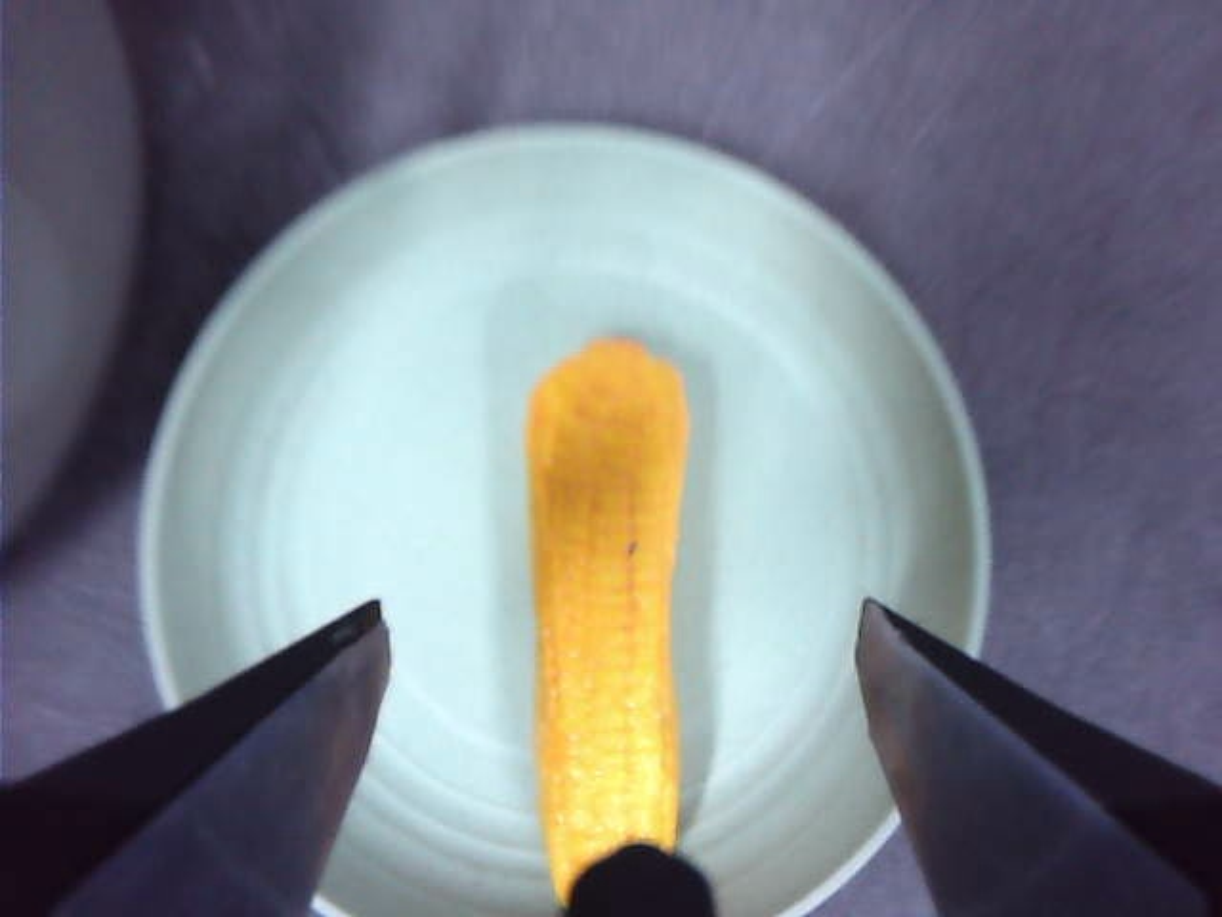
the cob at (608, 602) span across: 3.1 cm
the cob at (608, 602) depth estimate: 19.2 cm
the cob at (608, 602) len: 11.6 cm
